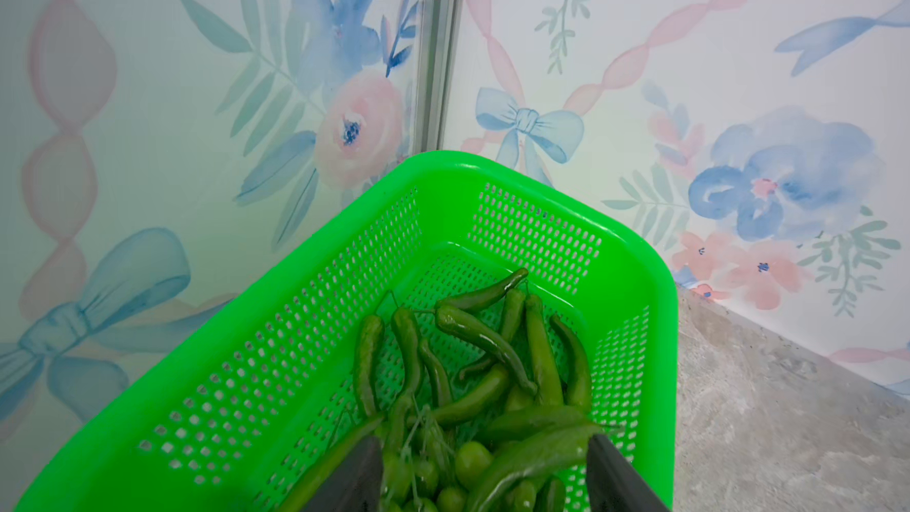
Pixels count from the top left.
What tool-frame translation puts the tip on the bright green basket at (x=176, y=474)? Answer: left 16.4 cm; down 9.3 cm; forward 5.1 cm
